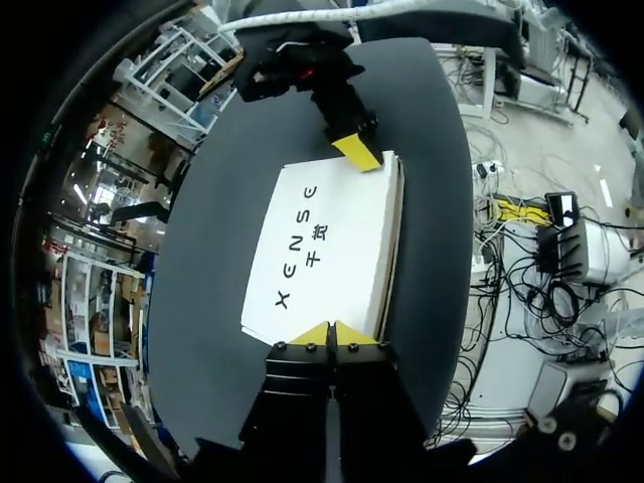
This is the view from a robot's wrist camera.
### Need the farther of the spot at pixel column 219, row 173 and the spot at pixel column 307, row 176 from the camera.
spot at pixel column 219, row 173

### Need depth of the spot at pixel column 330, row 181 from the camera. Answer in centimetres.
21.0

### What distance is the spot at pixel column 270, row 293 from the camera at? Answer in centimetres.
20.6

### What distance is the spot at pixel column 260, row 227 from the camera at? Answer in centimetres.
30.1

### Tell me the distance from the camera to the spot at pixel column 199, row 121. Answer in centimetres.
207.0

